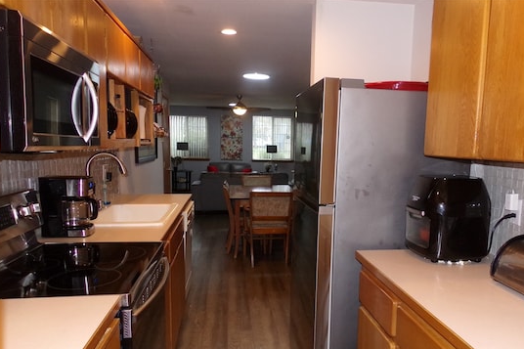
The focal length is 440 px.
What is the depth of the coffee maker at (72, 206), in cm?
205.5
